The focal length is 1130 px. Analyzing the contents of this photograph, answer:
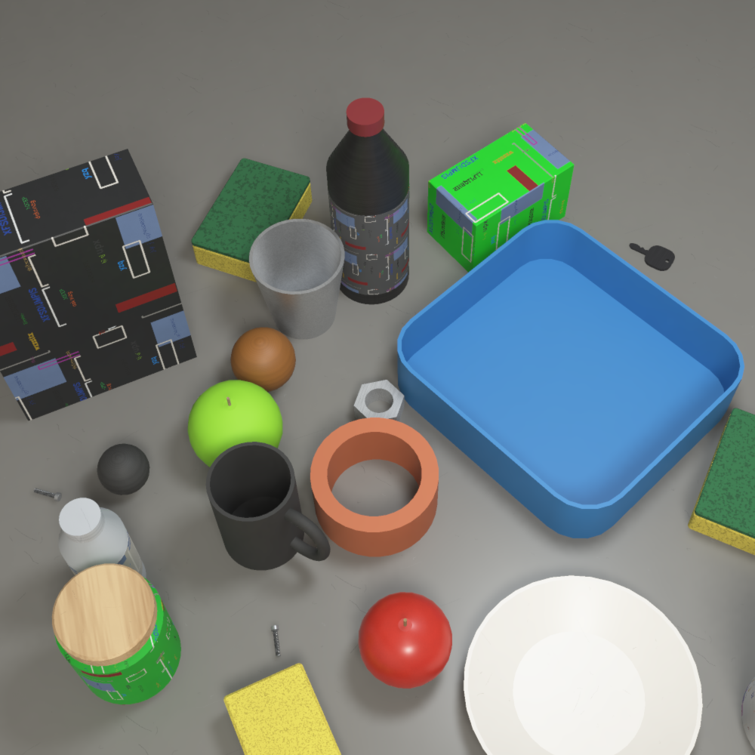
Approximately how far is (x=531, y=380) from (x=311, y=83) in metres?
0.432

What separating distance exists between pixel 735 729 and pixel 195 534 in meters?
0.446

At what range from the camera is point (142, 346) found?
0.979m

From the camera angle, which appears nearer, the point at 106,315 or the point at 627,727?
the point at 627,727

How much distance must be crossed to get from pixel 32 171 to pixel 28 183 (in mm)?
309

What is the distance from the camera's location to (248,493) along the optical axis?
3.070ft

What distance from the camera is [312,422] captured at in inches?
38.91

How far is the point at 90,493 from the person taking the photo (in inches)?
37.66

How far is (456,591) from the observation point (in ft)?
2.962

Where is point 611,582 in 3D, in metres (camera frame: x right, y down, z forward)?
(0.182, 0.159, 0.879)

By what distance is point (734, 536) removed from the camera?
2.962ft

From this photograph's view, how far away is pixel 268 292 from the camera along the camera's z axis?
96.9 cm

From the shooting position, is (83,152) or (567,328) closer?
(567,328)

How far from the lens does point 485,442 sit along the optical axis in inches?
36.23

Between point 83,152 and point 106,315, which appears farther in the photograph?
point 83,152

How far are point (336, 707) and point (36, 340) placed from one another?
376 mm

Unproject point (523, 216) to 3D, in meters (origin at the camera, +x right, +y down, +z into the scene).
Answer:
(0.135, -0.149, 1.050)
